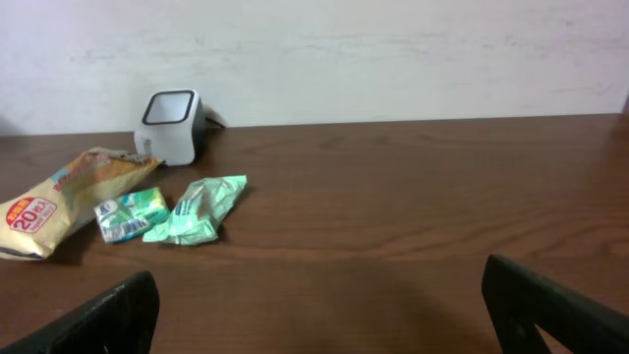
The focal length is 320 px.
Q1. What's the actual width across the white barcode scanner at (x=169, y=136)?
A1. 9.8cm

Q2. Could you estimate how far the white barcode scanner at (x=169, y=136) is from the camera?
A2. 47.1cm

